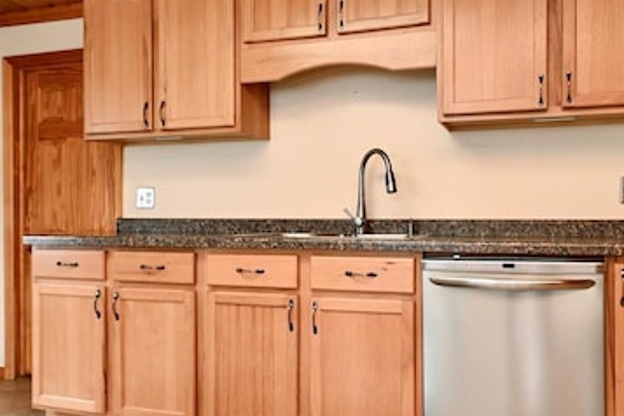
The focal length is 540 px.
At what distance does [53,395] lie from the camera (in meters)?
2.64

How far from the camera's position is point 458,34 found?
86.6 inches

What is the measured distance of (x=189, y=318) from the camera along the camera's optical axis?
2371 mm

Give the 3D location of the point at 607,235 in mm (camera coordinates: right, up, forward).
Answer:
(1295, -119, 2230)

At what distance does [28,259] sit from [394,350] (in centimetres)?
279

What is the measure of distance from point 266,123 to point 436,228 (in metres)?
1.04

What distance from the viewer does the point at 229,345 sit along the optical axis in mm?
2296

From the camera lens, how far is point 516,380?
5.91ft

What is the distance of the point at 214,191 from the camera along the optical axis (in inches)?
120

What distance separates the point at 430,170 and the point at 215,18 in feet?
4.09

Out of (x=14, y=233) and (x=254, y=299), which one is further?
(x=14, y=233)

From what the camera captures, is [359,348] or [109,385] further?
[109,385]

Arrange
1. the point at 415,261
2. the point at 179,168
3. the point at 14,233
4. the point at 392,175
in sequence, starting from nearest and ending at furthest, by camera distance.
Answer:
the point at 415,261 < the point at 392,175 < the point at 179,168 < the point at 14,233

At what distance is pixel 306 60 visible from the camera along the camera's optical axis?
2500 millimetres

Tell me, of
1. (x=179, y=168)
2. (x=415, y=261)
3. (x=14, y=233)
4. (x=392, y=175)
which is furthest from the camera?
(x=14, y=233)

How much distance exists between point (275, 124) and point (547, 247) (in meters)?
1.60

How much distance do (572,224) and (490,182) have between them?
409 mm

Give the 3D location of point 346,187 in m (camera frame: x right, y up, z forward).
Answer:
(0.19, 0.10, 2.72)

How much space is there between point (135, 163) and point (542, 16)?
2.31 meters

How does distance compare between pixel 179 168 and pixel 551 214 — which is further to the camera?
pixel 179 168

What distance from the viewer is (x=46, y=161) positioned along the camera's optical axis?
3690 millimetres

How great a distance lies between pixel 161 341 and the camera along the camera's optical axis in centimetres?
242

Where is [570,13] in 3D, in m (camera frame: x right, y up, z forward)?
(1.02, 0.76, 2.03)
